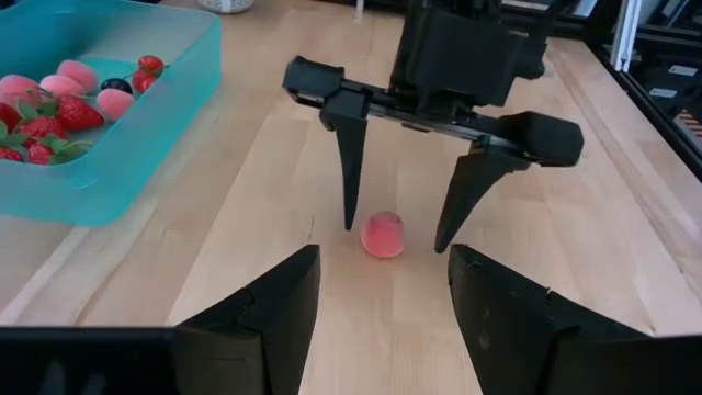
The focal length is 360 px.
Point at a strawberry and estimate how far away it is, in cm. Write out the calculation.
Position in the image: (79, 119)
Opposite edges: (79, 99), (79, 131)
Span in pixels = 131 - 99 = 32 px
True span ≈ 2.8 cm
Distance from the camera = focal length · true span / span in pixels = 360 · 2.8 / 32 = 31.5 cm
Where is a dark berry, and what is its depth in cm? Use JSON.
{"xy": [115, 82], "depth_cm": 34.6}
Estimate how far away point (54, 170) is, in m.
0.212
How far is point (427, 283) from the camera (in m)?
0.255
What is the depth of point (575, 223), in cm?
31.3
